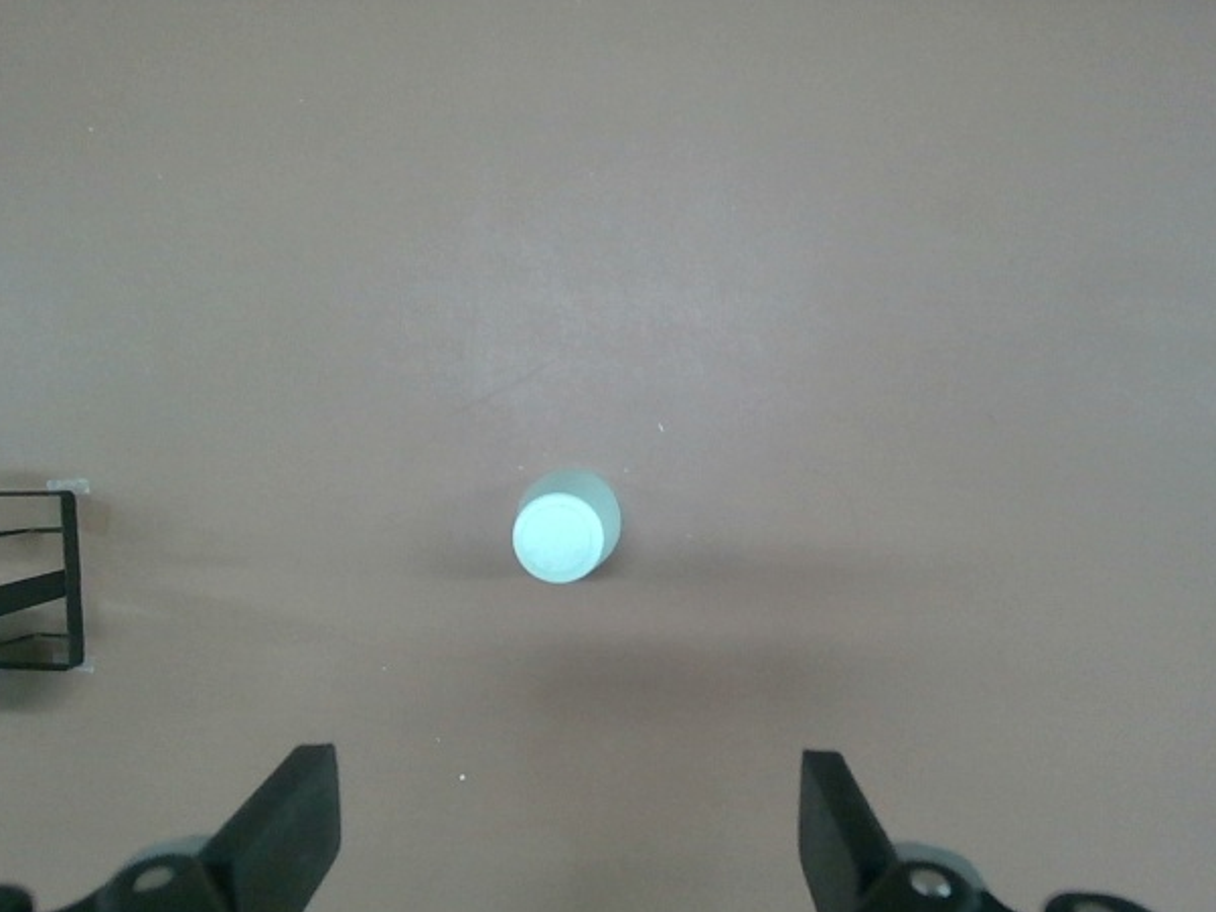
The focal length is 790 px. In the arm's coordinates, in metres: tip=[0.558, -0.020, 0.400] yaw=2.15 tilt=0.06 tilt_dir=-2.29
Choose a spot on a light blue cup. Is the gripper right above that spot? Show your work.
Light blue cup: pixel (568, 519)
Where the gripper would land: (618, 537)
Offset right in the image ≈ -0.029 m
Offset up in the image ≈ 0.020 m
Image right, in the arm's axes = (cos(yaw), sin(yaw)) = (cos(2.15), sin(2.15)) = (-0.547, 0.837)
Image up, in the arm's axes = (-sin(yaw), cos(yaw)) = (-0.837, -0.547)
Move = offset right × image right + offset up × image up = -0.029 × (-0.547, 0.837) + 0.020 × (-0.837, -0.547) = (-0.001, -0.035) m
Goal = tip + move = (0.558, -0.020) + (-0.001, -0.035) = (0.557, -0.055) m
Distance to move = √((-0.001)² + (-0.035)²) = 0.035 m
Lined up (within 0.02 m)? 0.035 ≥ 0.02, so no
